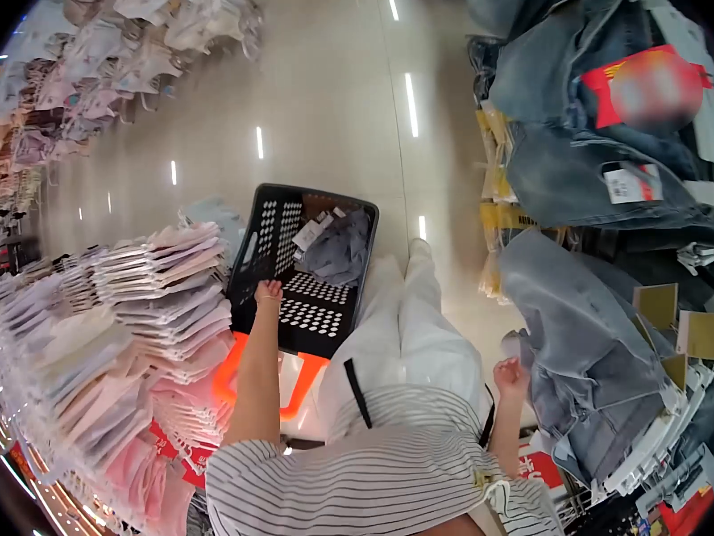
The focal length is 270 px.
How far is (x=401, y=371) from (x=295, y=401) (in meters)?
0.26

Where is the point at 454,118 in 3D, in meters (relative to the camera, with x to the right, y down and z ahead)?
(0.430, -0.666, 1.030)

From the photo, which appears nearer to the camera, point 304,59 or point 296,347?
point 296,347

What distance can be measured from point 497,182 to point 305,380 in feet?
3.30

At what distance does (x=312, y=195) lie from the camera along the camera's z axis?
3.561ft

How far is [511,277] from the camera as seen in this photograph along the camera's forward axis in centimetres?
66.1

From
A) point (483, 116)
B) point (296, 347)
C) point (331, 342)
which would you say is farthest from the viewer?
point (483, 116)

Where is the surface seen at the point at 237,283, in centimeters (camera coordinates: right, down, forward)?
(-35.3, 4.4, 75.6)

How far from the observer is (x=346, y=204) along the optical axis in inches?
42.04

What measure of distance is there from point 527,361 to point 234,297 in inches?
31.72

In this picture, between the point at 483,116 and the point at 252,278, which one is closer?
the point at 252,278

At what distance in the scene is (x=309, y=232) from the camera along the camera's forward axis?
112.6 cm

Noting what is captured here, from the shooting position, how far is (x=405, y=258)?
1263 mm

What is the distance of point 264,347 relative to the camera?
44.8cm

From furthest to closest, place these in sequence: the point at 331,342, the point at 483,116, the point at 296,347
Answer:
the point at 483,116
the point at 331,342
the point at 296,347

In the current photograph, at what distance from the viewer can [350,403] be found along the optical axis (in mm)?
468

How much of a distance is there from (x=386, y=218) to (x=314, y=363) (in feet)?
2.44

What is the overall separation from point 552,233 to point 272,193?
1.14 meters

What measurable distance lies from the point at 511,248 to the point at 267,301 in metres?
0.65

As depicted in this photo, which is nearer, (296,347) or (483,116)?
(296,347)

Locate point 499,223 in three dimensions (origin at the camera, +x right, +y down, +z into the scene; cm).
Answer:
(59.3, -18.9, 102.0)

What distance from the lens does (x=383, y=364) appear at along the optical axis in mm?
527

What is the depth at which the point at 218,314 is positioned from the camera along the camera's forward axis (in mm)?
586
